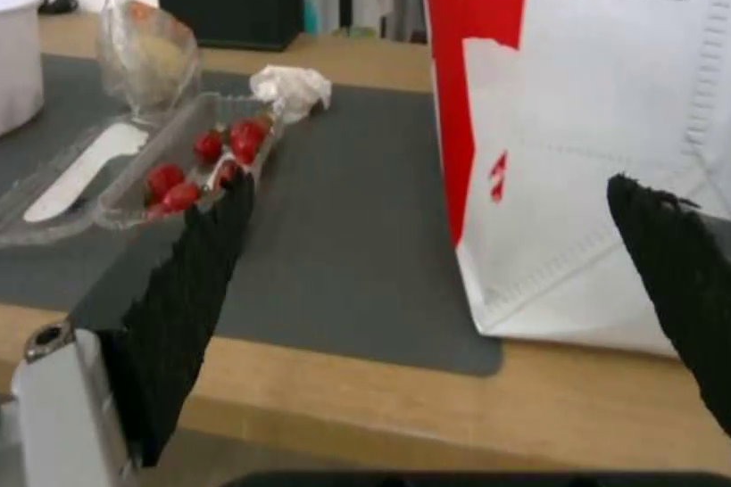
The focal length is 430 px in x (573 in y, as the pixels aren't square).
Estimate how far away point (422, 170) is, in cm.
43.7
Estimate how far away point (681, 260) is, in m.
0.10
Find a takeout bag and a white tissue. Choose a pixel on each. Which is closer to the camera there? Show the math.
Takeout bag: pixel (627, 15), depth ~ 20.8 cm
White tissue: pixel (300, 86), depth ~ 50.2 cm
Compare the depths: 20.8 < 50.2
Answer: takeout bag
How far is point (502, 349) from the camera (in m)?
0.27
